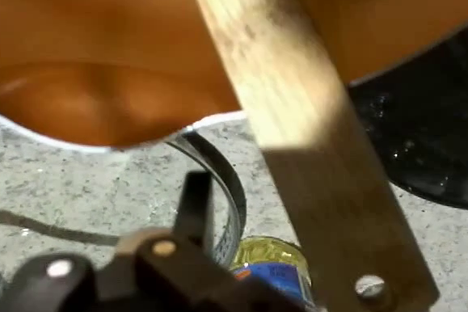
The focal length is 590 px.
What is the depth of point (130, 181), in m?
0.411
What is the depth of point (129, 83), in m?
0.157
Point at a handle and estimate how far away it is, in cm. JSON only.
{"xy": [348, 222], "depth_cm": 12.7}
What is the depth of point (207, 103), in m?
0.150
